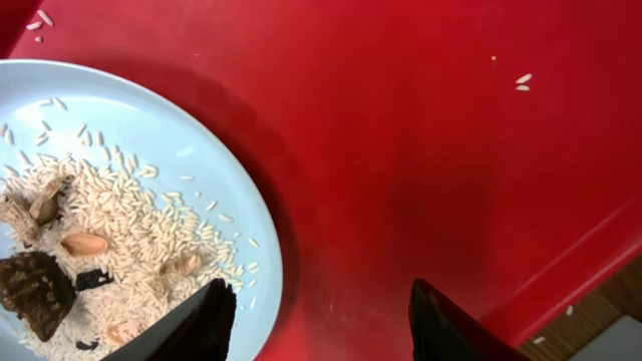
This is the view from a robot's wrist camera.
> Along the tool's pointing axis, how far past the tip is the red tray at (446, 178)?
Measured along the approach axis, the fingertips are short of the red tray at (446, 178) by 0.079 metres.
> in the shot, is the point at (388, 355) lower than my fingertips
Yes.
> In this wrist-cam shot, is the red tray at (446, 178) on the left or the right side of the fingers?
Measured against the claw, the red tray at (446, 178) lies right.
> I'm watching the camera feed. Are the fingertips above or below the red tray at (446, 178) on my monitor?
The fingertips appear below the red tray at (446, 178) in the camera image.
